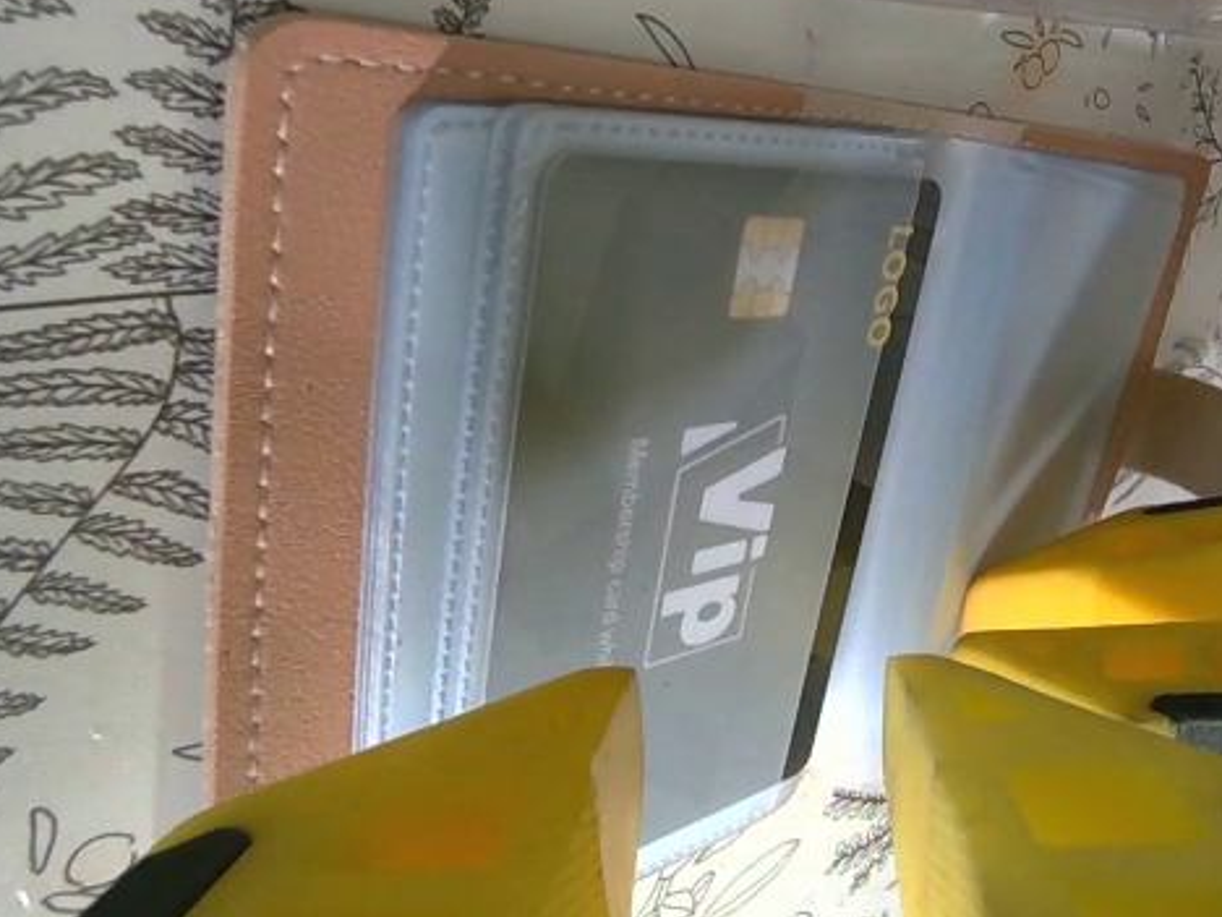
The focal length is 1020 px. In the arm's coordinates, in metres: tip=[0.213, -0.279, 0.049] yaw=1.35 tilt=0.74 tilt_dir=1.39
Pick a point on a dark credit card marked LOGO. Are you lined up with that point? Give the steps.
Dark credit card marked LOGO: pixel (721, 513)
Where the gripper would land if it went straight down: (619, 595)
Offset right in the image ≈ 0.014 m
Offset up in the image ≈ 0.004 m
Image right, in the arm's axes = (cos(yaw), sin(yaw)) = (cos(1.35), sin(1.35)) = (0.219, 0.976)
Image up, in the arm's axes = (-sin(yaw), cos(yaw)) = (-0.976, 0.219)
Move = offset right × image right + offset up × image up = 0.014 × (0.219, 0.976) + 0.004 × (-0.976, 0.219) = (-0.001, 0.015) m
Target = tip + move = (0.213, -0.279) + (-0.001, 0.015) = (0.212, -0.264) m
Distance to move = √((-0.001)² + 0.015²) = 0.015 m
Lined up (within 0.02 m)? 0.015 < 0.02, so yes
